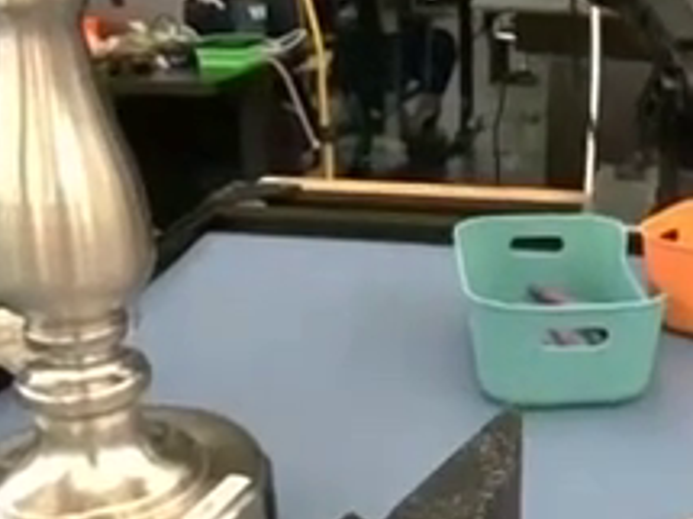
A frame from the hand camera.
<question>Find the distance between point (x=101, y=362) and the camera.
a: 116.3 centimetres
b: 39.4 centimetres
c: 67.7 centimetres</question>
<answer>b</answer>
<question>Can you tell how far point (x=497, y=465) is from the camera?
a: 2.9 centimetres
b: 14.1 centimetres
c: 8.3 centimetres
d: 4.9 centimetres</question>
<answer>c</answer>
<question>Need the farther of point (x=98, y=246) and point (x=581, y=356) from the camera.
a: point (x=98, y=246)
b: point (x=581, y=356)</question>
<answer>b</answer>
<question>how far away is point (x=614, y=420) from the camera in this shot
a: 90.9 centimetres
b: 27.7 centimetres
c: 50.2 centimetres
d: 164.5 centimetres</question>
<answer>c</answer>
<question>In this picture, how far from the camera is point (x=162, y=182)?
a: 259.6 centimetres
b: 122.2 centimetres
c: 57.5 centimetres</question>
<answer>a</answer>
